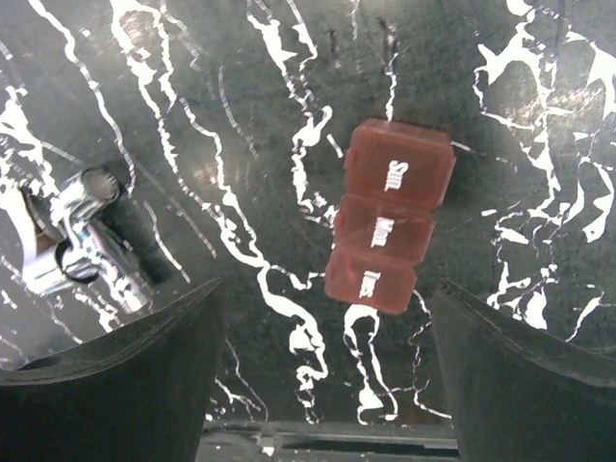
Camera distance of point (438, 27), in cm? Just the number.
15.1
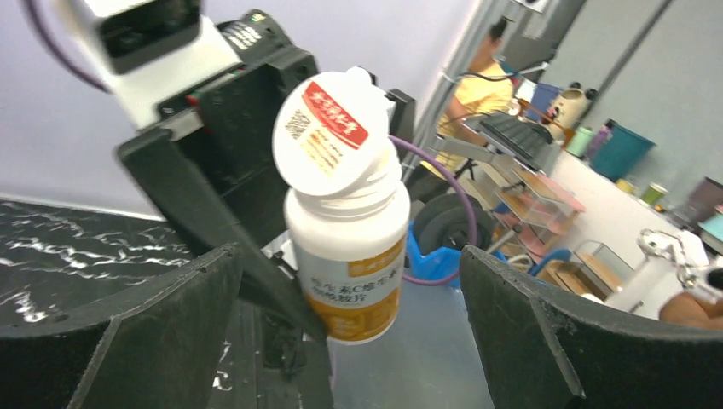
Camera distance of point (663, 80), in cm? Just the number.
217.8
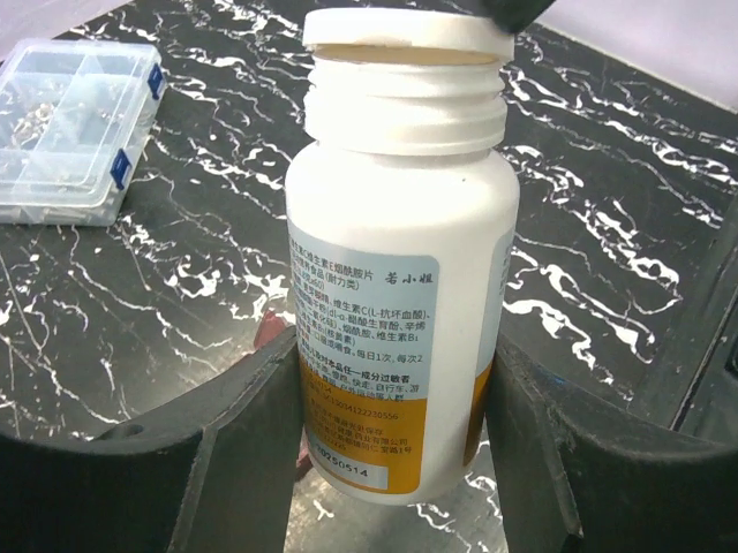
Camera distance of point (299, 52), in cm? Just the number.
58.1
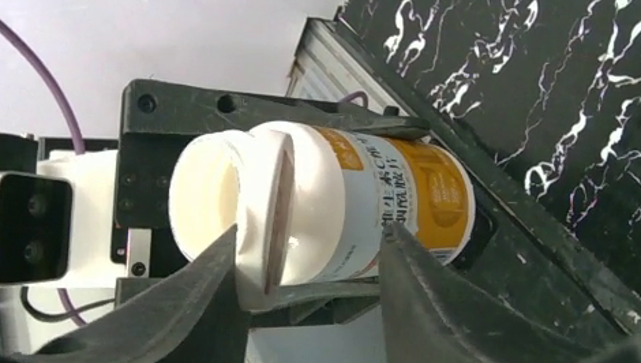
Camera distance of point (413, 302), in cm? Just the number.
9.4
